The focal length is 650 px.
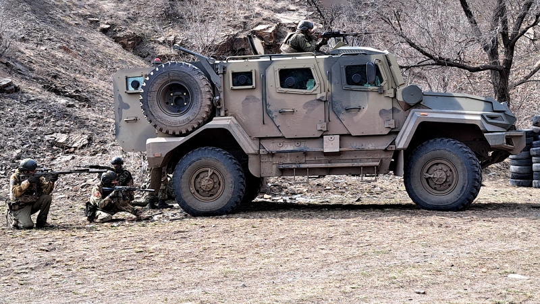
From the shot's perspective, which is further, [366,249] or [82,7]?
[82,7]

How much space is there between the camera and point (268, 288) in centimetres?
555

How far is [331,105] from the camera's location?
379 inches

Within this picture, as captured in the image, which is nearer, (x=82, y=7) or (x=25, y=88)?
(x=25, y=88)

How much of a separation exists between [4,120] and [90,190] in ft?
12.0

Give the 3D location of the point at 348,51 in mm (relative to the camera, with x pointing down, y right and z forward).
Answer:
(-1502, 1178, 9766)

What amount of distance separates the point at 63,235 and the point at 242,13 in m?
17.8

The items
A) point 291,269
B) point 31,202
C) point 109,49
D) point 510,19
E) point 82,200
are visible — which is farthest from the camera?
point 109,49

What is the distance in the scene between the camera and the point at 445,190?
9.32 meters

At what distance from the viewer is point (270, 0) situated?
27.0 metres

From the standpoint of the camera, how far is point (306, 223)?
343 inches

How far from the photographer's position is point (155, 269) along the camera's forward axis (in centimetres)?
649

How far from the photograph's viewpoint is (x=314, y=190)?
42.0 ft

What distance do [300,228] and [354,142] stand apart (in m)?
1.94

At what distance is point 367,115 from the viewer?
9.55m

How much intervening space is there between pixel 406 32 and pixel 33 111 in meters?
9.21

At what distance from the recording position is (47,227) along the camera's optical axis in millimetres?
9461

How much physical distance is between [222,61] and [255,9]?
1641 cm

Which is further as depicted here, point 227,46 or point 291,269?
point 227,46

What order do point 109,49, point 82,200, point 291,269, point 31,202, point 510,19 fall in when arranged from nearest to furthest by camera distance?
point 291,269, point 31,202, point 82,200, point 510,19, point 109,49

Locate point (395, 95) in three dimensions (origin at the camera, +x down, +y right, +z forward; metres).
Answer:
(-0.82, 1.83, 9.48)

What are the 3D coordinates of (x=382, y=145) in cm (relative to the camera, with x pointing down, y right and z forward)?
(-9, 165, 959)

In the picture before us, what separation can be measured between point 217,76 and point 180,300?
5.19 meters
